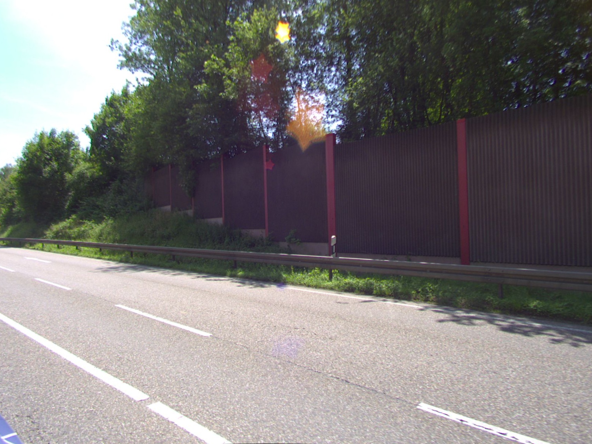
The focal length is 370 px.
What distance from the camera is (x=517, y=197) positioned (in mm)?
8864

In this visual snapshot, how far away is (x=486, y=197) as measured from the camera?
366 inches

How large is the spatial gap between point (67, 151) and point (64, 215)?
663cm

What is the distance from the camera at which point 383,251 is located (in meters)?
11.0

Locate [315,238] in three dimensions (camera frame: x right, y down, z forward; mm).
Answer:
(641, 547, 12852)

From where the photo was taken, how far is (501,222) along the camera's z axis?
9.07 m

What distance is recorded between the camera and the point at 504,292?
7.44 meters

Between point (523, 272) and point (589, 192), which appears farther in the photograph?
point (589, 192)

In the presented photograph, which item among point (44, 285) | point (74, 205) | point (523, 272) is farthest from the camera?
point (74, 205)

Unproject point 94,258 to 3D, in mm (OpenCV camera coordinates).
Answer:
(-10739, 1864, 18965)

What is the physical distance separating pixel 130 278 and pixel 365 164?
7.81 meters

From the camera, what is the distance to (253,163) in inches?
629

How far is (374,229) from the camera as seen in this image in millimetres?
11217

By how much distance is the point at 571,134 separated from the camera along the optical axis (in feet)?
26.9

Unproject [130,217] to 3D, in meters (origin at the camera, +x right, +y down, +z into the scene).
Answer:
(-12.27, -0.33, 26.50)

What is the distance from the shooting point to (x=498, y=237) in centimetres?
914

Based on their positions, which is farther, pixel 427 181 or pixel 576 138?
pixel 427 181

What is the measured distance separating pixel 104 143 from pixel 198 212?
76.3 feet

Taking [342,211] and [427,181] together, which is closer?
[427,181]

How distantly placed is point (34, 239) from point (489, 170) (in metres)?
39.0

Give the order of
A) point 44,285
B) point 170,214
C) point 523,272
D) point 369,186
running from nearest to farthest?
point 523,272, point 44,285, point 369,186, point 170,214

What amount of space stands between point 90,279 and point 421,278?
30.3 feet

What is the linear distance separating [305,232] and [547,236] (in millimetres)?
7012
